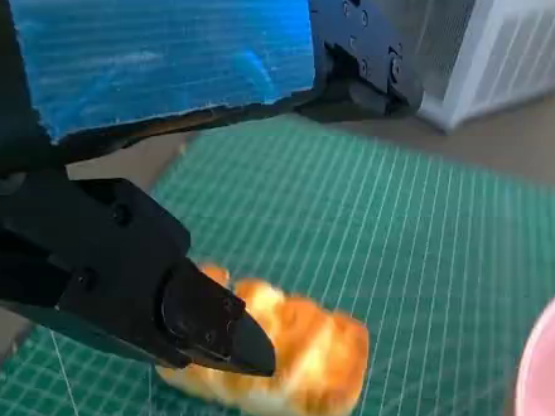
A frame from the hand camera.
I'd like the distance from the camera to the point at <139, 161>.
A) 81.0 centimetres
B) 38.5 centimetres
B) 38.5 centimetres
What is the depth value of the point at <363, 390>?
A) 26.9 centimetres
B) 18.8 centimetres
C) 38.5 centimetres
A) 26.9 centimetres
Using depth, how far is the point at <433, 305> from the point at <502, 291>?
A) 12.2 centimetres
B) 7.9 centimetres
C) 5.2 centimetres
C) 5.2 centimetres
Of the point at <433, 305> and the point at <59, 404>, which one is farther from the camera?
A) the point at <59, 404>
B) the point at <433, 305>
B) the point at <433, 305>
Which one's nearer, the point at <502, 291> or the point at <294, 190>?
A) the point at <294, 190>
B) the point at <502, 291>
B) the point at <502, 291>
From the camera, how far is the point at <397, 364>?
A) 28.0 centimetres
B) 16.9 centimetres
A) 28.0 centimetres
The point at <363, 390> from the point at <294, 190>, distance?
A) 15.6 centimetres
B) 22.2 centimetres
A) 15.6 centimetres
